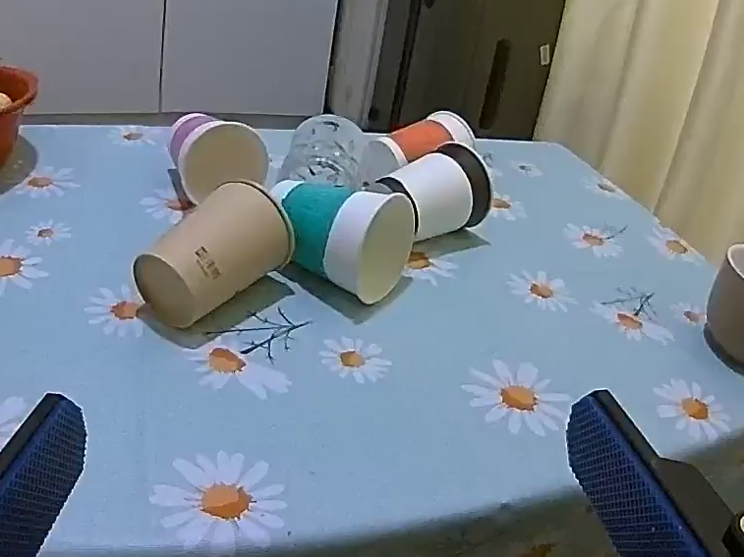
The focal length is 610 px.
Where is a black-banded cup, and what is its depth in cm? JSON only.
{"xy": [443, 188], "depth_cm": 47.0}
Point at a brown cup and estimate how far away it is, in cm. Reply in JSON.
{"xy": [210, 253], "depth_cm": 34.8}
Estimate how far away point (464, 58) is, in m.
1.35
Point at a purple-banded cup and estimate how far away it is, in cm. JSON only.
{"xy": [221, 152], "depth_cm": 47.4}
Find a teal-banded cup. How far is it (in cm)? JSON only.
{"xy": [352, 233], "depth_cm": 37.9}
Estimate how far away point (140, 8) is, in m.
1.58
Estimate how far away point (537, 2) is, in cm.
130.9
